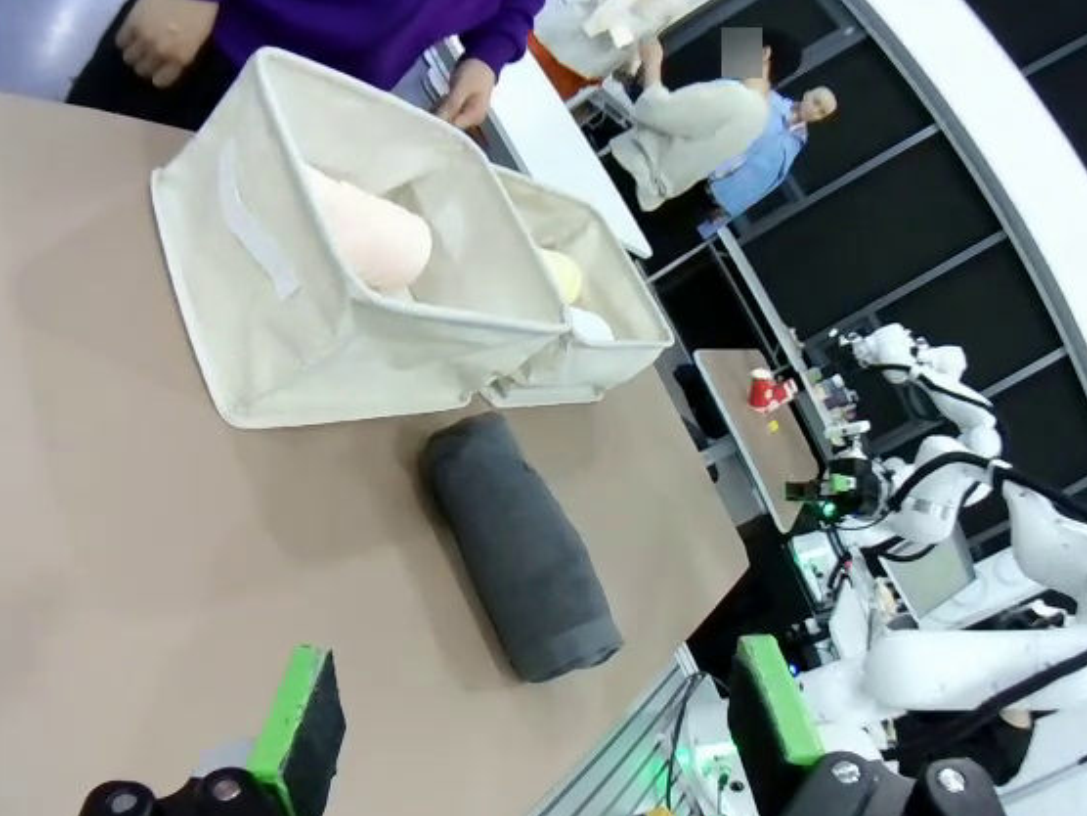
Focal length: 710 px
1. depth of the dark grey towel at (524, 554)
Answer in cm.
50.6 centimeters
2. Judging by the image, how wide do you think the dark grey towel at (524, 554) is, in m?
0.083 meters
